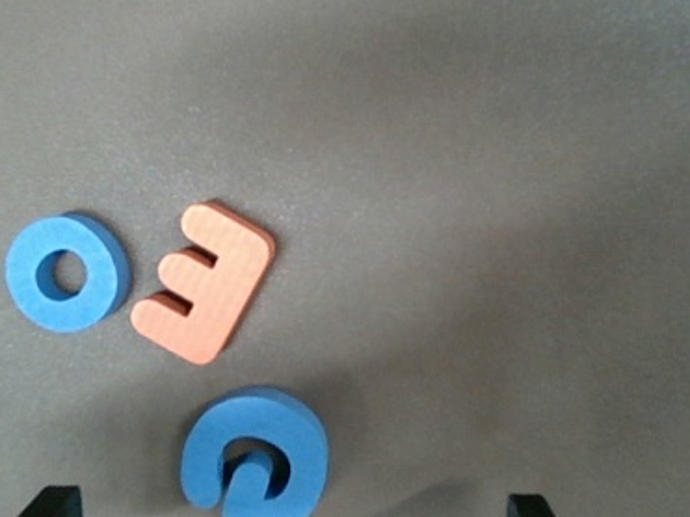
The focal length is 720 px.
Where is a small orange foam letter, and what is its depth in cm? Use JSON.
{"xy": [209, 279], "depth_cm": 15.2}
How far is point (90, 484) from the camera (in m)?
0.17
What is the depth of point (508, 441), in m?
0.16
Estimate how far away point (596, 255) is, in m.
0.15
